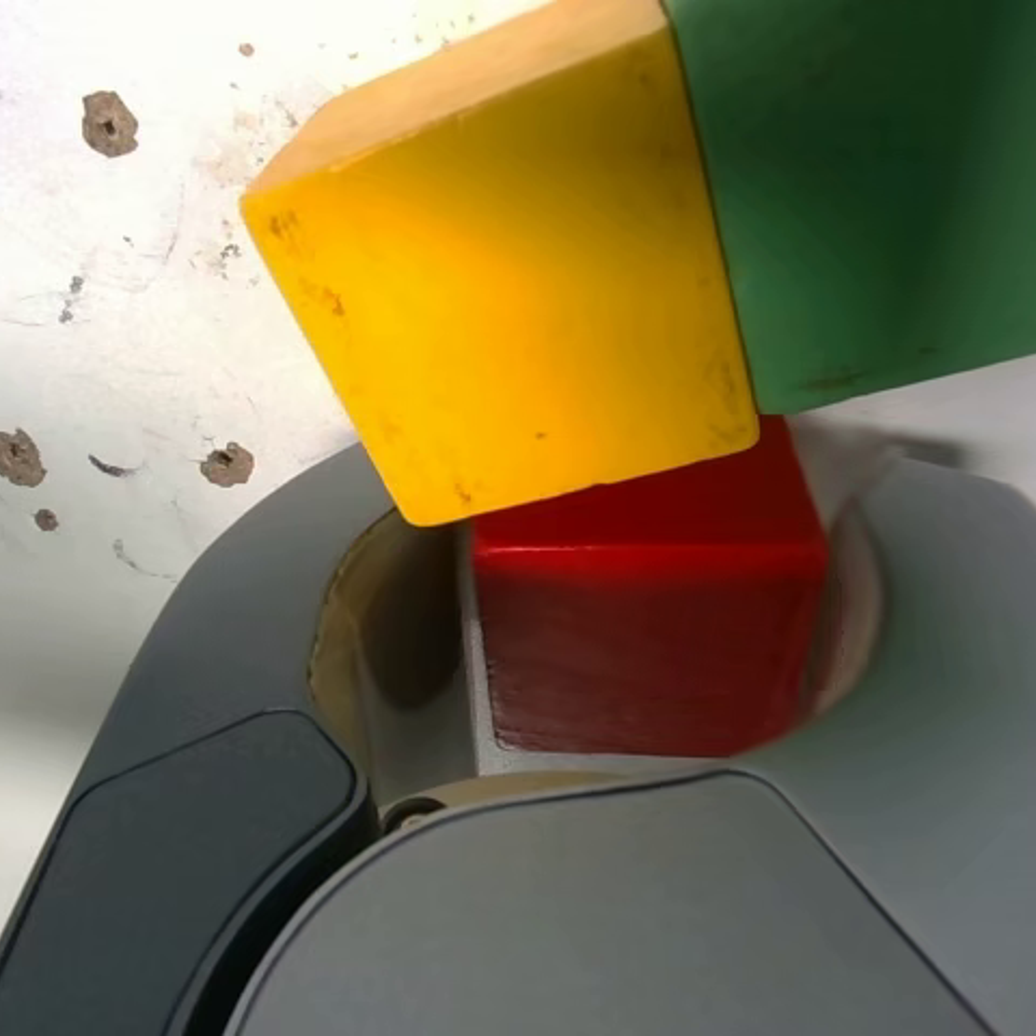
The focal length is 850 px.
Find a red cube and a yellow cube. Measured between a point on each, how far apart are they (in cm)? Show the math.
Red cube: pixel (648, 629), depth ≈ 10.6 cm
Yellow cube: pixel (510, 273), depth ≈ 7.7 cm
Offset across the image ≈ 4.1 cm
Depth offset = 10.6 - 7.7 = 2.9 cm
Straight-line distance = √(offset across the image² + depth offset²) = √(4.1² + 2.9²) = 5.0 cm
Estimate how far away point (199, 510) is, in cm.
15.4
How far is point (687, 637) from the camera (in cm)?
10.6
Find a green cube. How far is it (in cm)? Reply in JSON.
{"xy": [909, 173], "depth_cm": 6.8}
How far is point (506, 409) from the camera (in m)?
0.09
